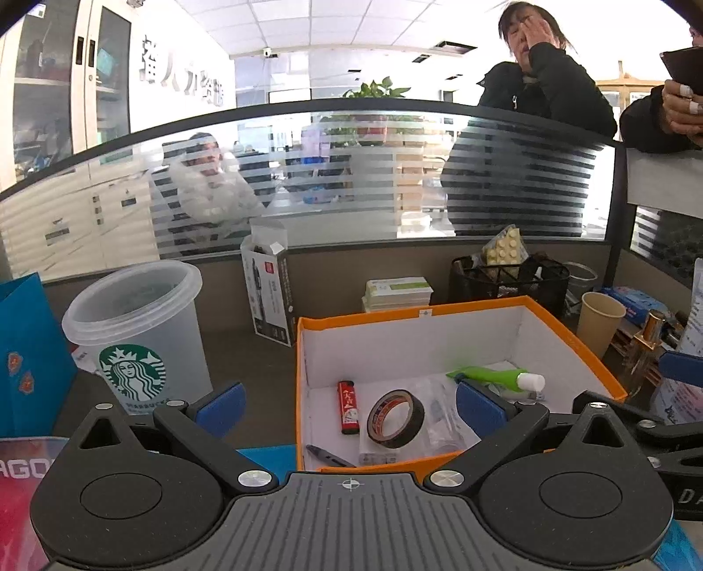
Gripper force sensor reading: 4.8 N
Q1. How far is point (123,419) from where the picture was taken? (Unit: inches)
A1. Point (123,419) is at a depth of 2.8 in.

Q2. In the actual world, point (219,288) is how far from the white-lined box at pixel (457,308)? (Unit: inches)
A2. The 3D distance between point (219,288) and the white-lined box at pixel (457,308) comes to 14.2 in.

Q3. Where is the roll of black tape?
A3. Inside the orange-edged box

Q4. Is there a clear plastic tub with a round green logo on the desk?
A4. Yes, a clear tub with a round green logo is on the desk.

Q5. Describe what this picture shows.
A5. A gripper's dark jaws are in front of an office desk with assorted items on it, and people are behind a partition.

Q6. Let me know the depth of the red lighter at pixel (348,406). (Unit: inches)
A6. The estimated depth of the red lighter at pixel (348,406) from the camera is 14.0 in.

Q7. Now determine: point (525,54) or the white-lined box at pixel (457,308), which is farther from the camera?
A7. Of the pair point (525,54) and the white-lined box at pixel (457,308), the one farther out is point (525,54).

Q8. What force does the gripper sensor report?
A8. 4.8 N

